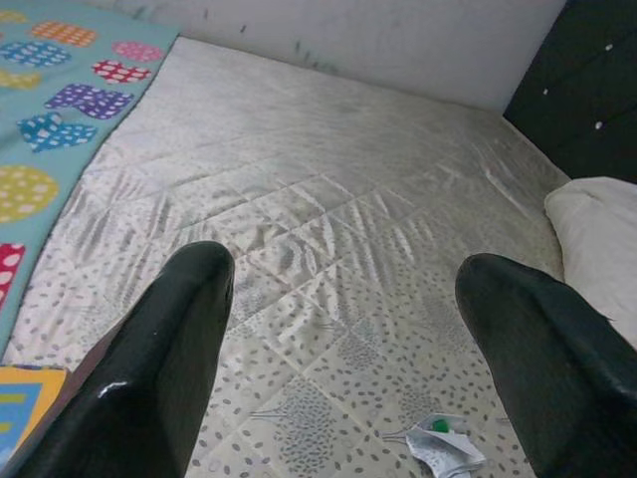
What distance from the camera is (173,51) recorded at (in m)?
1.151

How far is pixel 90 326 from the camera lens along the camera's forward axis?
45.8cm

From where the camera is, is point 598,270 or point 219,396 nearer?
point 219,396

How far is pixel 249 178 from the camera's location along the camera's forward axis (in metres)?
0.768

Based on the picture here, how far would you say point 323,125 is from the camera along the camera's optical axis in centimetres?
104.6

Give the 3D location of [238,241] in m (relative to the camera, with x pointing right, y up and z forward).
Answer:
(-0.127, -0.006, 0.629)

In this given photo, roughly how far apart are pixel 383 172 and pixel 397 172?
4.1 cm

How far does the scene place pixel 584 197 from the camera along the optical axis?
87.6 cm

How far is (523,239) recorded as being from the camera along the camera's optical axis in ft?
2.915

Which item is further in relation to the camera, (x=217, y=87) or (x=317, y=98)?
(x=317, y=98)

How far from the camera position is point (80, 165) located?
662 millimetres

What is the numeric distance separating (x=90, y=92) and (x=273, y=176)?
435 mm

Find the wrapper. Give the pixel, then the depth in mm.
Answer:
[443, 447], 442 mm

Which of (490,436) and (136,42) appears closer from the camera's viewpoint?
(490,436)

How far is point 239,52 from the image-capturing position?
1.305 m

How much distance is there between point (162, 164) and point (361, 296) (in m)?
0.425

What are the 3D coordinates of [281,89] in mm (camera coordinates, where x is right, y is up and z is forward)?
(-113, 425, 1163)

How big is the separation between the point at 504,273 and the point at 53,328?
1.634ft
